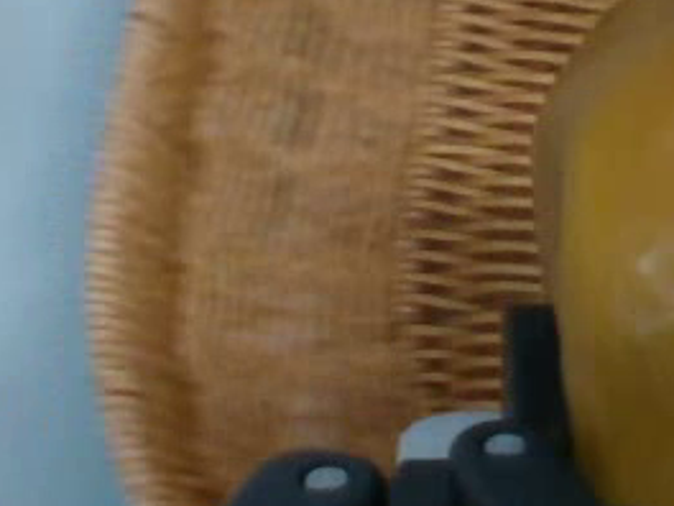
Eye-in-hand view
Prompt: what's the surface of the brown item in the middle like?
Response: It has a woven texture, with coarser strands toward the right.

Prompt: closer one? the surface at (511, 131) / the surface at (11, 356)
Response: That's the surface at (511, 131).

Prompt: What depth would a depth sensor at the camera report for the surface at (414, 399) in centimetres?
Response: 36 cm from the camera.

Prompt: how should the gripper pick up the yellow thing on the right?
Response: gently, with a wide grip

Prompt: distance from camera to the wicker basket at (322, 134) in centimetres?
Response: It's about 37 cm away.

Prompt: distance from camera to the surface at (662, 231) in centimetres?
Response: I'd estimate 15 cm.

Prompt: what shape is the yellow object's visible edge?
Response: It's a smooth, rounded curve.

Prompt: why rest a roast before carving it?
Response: so it keeps its juices

